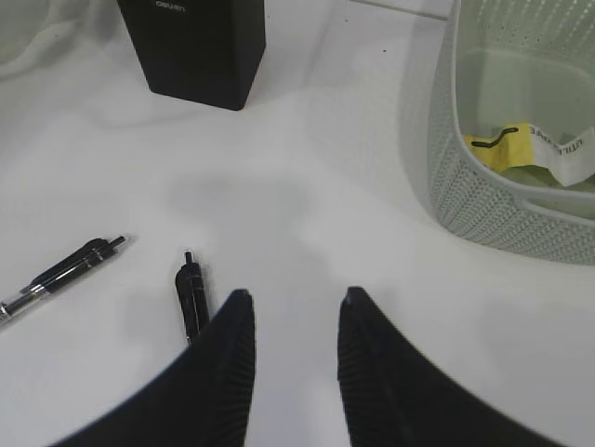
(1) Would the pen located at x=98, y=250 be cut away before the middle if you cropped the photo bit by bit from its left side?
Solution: yes
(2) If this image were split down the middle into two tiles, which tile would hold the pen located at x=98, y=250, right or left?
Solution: left
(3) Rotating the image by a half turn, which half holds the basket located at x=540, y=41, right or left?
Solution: left
